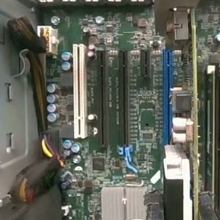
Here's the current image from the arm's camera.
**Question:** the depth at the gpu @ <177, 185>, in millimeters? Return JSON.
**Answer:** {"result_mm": 124}

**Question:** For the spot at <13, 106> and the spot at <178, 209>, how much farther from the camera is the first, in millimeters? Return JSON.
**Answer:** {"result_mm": 136}

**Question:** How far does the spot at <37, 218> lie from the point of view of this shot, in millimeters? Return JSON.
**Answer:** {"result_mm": 235}

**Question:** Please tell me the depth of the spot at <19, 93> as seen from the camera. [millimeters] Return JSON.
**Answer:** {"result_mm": 267}

